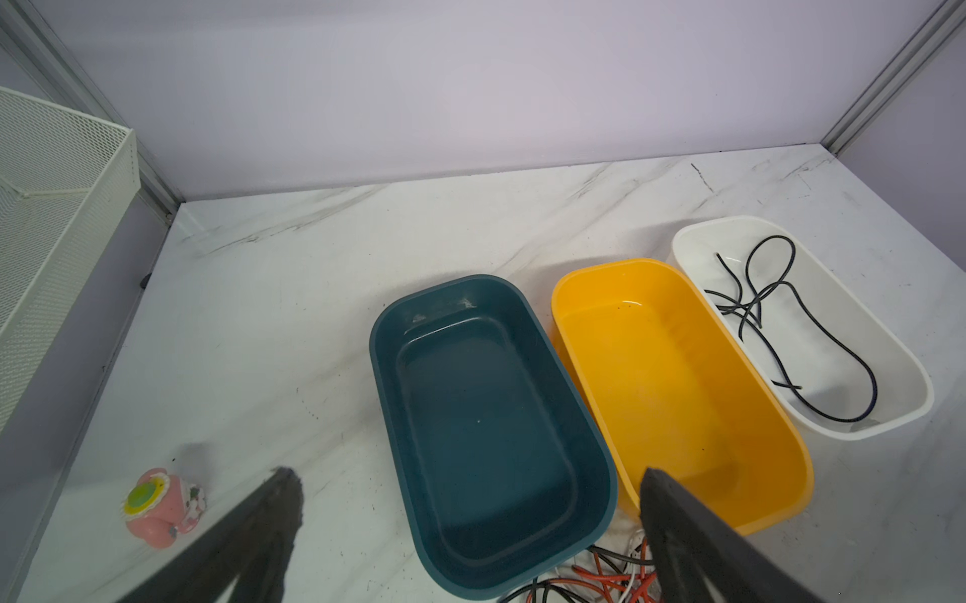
(1) Hit the pink toy sideways toward the nearest side edge of the frame. Which way is that, left or right?
Solution: left
(2) Measuring the pink toy's sideways offset from the gripper along the camera's left-to-right axis, is it negative or positive?
Solution: negative
(3) Gust hitting the yellow tub at (686, 411) on its outward-facing side: would it move right or left in the photo?
Solution: left
